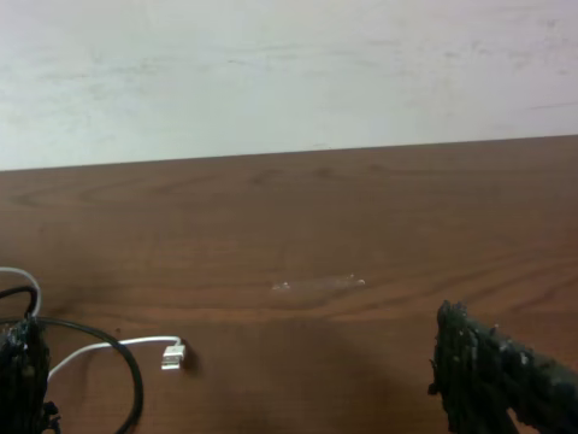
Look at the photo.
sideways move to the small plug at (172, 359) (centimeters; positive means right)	-4.7
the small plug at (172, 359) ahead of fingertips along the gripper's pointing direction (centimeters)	15.3
